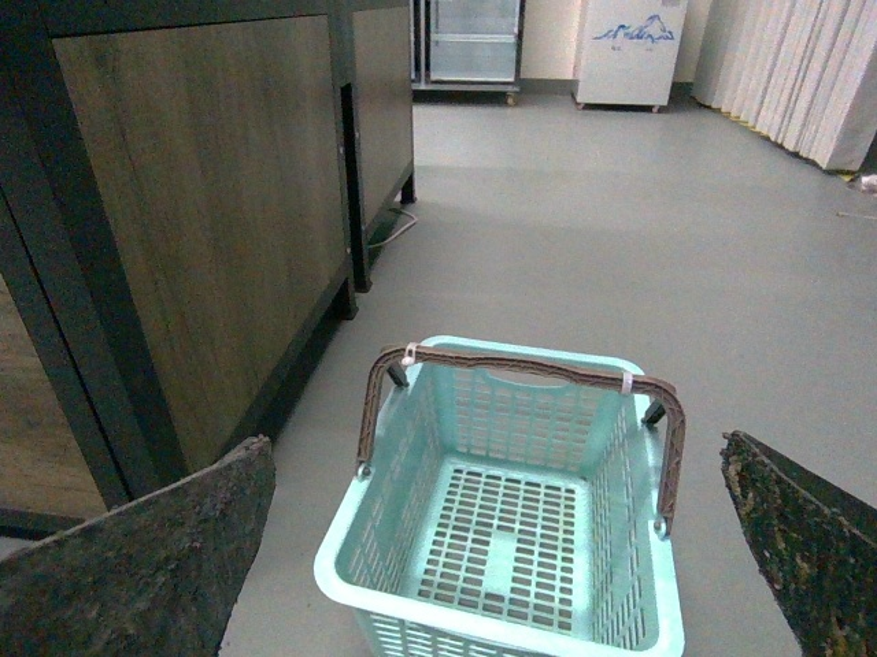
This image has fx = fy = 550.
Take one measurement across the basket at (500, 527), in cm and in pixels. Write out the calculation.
True span ≈ 28.9 cm
Edges: (346, 496), (675, 498)
Apparent span = sqrt((675 - 346)^2 + (498 - 496)^2) = 329 px
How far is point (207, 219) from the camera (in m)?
0.578
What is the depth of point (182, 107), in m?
0.520
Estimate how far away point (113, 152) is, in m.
0.430
